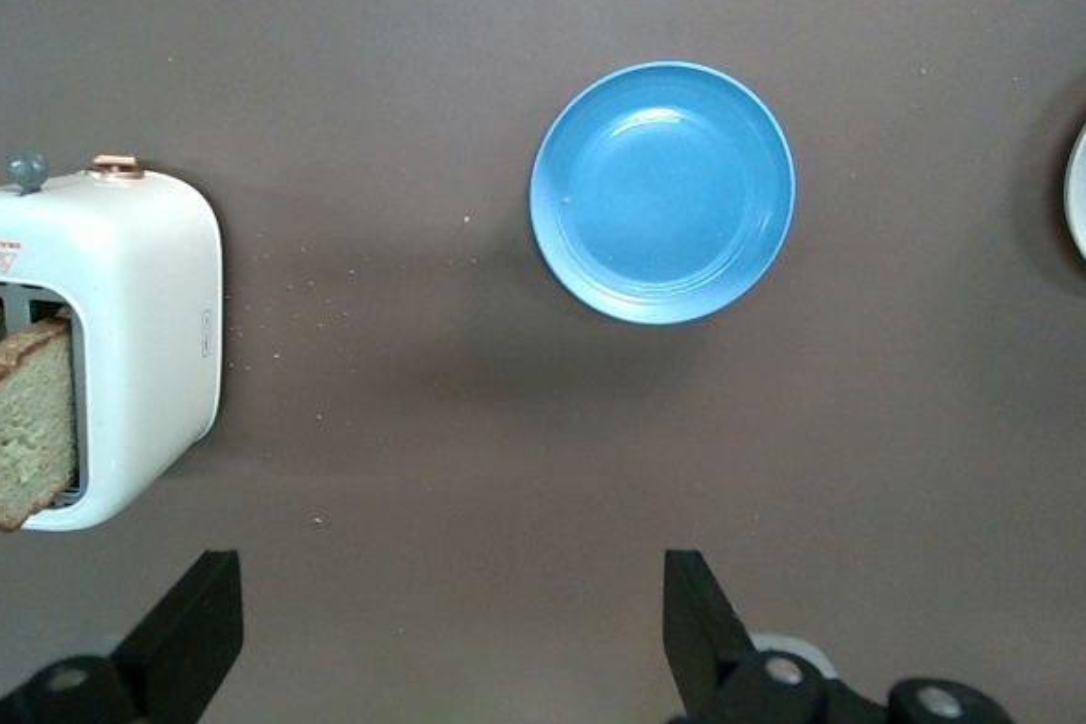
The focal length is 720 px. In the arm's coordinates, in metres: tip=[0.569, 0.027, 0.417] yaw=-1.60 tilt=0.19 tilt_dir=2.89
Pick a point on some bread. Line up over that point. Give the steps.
Bread: pixel (10, 449)
Going straight down, the gripper lands at: (508, 222)
Error right in the picture ≈ -0.275 m
Error up in the picture ≈ -0.084 m
Picture right, in the arm's axes = (cos(yaw), sin(yaw)) = (cos(-1.60), sin(-1.60)) = (-0.029, -1.000)
Picture up, in the arm's axes = (-sin(yaw), cos(yaw)) = (1.000, -0.029)
Move = error right · picture right + error up · picture up = -0.275 · (-0.029, -1.000) + (-0.084) · (1.000, -0.029) = (-0.076, 0.277) m
New position = tip + move = (0.569, 0.027) + (-0.076, 0.277) = (0.493, 0.304) m
Length of the move = √((-0.076)² + 0.277²) = 0.287 m
Lined up before moving (within 0.02 m)? 0.287 ≥ 0.02, so no
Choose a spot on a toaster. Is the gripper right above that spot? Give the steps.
Toaster: pixel (113, 241)
Going straight down, the gripper lands at: (508, 222)
Error right in the picture ≈ -0.236 m
Error up in the picture ≈ 0.020 m (measured in the arm's xy plane; from this camera angle, the point appears below the landing spot)
Picture right, in the arm's axes = (cos(yaw), sin(yaw)) = (cos(-1.60), sin(-1.60)) = (-0.029, -1.000)
Picture up, in the arm's axes = (-sin(yaw), cos(yaw)) = (1.000, -0.029)
Move = error right · picture right + error up · picture up = -0.236 · (-0.029, -1.000) + 0.020 · (1.000, -0.029) = (0.027, 0.235) m
New position = tip + move = (0.569, 0.027) + (0.027, 0.235) = (0.596, 0.262) m
Length of the move = √(0.027² + 0.235²) = 0.237 m
Lined up (within 0.02 m)? 0.237 ≥ 0.02, so no
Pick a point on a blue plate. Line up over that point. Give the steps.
Blue plate: pixel (665, 167)
Going straight down, the gripper lands at: (508, 222)
Error right in the picture ≈ 0.121 m
Error up in the picture ≈ 0.043 m
Picture right, in the arm's axes = (cos(yaw), sin(yaw)) = (cos(-1.60), sin(-1.60)) = (-0.029, -1.000)
Picture up, in the arm's axes = (-sin(yaw), cos(yaw)) = (1.000, -0.029)
Move = error right · picture right + error up · picture up = 0.121 · (-0.029, -1.000) + 0.043 · (1.000, -0.029) = (0.039, -0.122) m
New position = tip + move = (0.569, 0.027) + (0.039, -0.122) = (0.608, -0.095) m
Length of the move = √(0.039² + (-0.122)²) = 0.128 m
Lined up before moving (within 0.02 m)? 0.128 ≥ 0.02, so no
